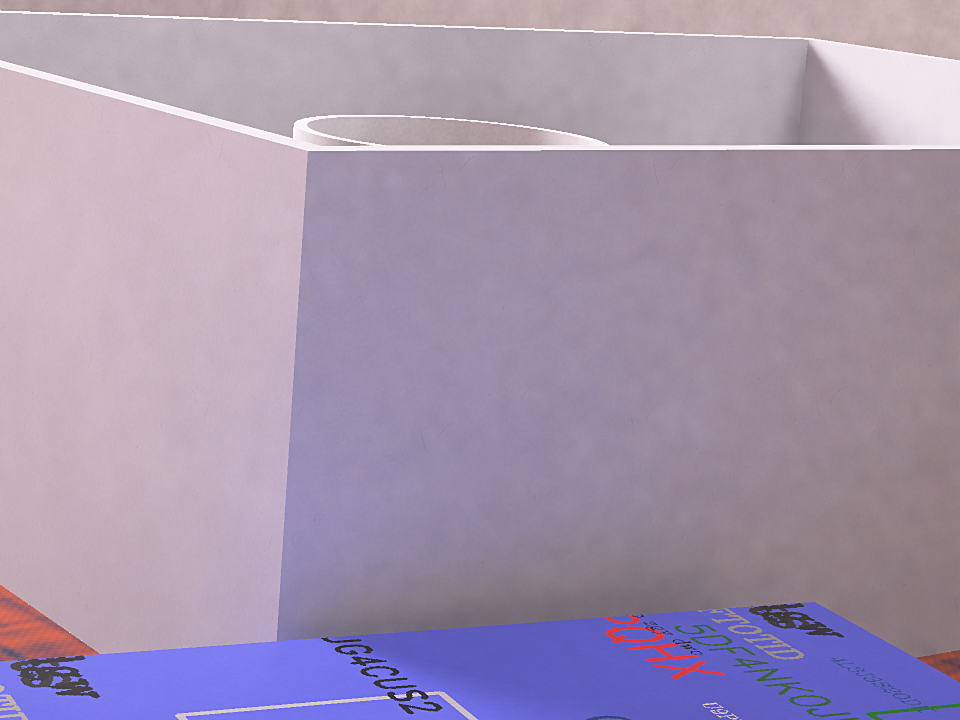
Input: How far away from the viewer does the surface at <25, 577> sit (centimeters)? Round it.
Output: 55 centimeters
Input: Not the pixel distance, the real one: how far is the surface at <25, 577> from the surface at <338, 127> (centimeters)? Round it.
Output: 14 centimeters
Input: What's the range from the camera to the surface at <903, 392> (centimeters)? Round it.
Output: 54 centimeters
